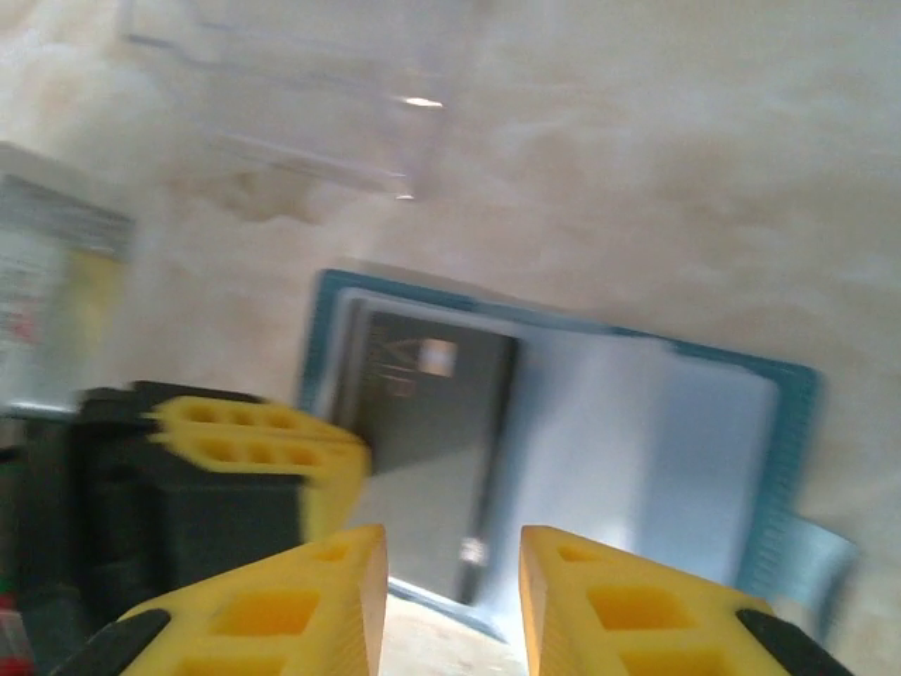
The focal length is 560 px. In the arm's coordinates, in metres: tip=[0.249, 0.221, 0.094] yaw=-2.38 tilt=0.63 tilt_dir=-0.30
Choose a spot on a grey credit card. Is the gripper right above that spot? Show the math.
Grey credit card: pixel (424, 390)
Spot straight below the gripper: (539, 483)
Error right in the image ≈ -0.037 m
Error up in the image ≈ 0.028 m
Image right, in the arm's axes = (cos(yaw), sin(yaw)) = (cos(-2.38), sin(-2.38)) = (-0.724, -0.690)
Image up, in the arm's axes = (-sin(yaw), cos(yaw)) = (0.690, -0.724)
Move = error right × image right + error up × image up = -0.037 × (-0.724, -0.690) + 0.028 × (0.690, -0.724) = (0.046, 0.005) m
Goal = tip + move = (0.249, 0.221) + (0.046, 0.005) = (0.295, 0.226) m
Length of the move = √(0.046² + 0.005²) = 0.046 m
Lined up (within 0.02 m)? 0.046 ≥ 0.02, so no
